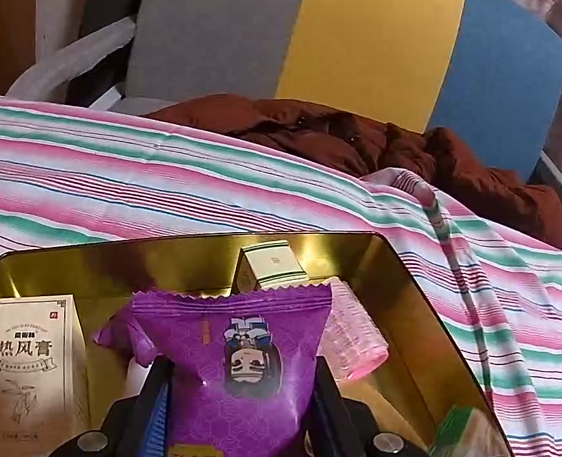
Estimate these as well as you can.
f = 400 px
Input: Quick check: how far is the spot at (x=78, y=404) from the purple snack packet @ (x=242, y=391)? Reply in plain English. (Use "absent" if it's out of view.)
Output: The real-world distance between the spot at (x=78, y=404) and the purple snack packet @ (x=242, y=391) is approximately 0.112m.
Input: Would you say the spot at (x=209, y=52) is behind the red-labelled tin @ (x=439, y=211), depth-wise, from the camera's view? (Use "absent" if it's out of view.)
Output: absent
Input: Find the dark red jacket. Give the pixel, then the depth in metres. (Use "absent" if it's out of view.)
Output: (x=378, y=138), 0.838m
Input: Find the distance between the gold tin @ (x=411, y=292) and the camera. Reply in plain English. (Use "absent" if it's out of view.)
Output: The camera depth at the gold tin @ (x=411, y=292) is 0.266m.
